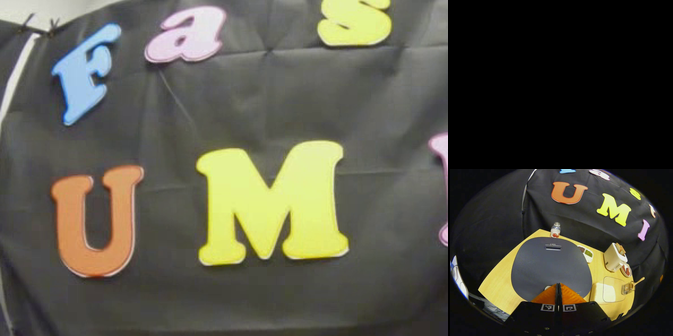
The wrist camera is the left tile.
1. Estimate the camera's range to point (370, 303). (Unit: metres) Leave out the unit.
0.715
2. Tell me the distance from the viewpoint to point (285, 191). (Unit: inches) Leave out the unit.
34.1
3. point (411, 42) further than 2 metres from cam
No
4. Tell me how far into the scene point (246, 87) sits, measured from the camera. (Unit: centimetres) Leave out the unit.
97.2
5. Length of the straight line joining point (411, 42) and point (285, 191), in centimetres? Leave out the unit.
59.2
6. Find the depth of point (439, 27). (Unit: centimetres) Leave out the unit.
88.0
